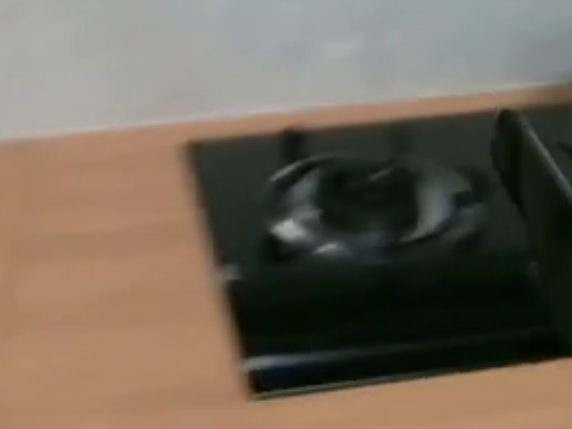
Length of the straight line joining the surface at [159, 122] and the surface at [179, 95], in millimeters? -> distance from the surface at [159, 122] to the surface at [179, 95] is roughly 63 millimeters
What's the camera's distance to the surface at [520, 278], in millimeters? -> Along the camera's viewing axis, the surface at [520, 278] is 702 millimeters out.
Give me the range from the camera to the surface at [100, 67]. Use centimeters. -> The distance from the camera to the surface at [100, 67] is 94.9 centimeters.
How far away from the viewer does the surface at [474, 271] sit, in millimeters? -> Relative to the camera, the surface at [474, 271] sits at a depth of 709 millimeters.
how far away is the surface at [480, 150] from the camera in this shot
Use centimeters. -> The surface at [480, 150] appears at a camera distance of 89.7 centimeters.
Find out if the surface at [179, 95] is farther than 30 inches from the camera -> yes
